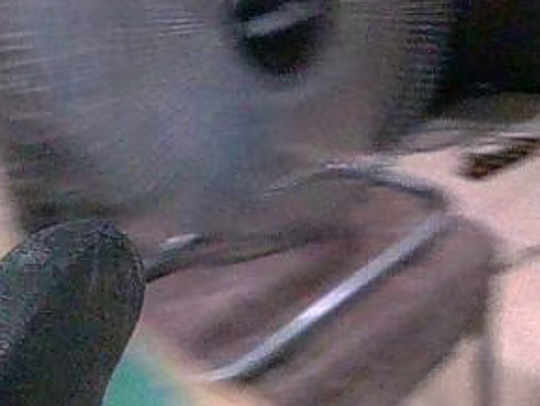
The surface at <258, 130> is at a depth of 65.8 centimeters.
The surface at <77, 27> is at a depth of 58.6 centimeters.
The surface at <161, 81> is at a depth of 61.5 centimeters.
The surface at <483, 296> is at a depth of 82.0 centimeters.
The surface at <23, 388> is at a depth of 7.0 centimeters.
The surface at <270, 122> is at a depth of 65.2 centimeters.
